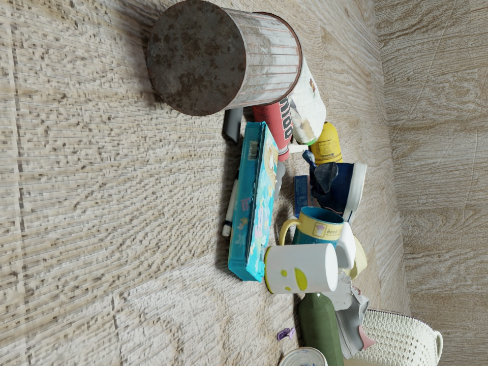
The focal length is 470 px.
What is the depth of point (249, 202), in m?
0.67
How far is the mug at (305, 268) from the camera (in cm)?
78.8
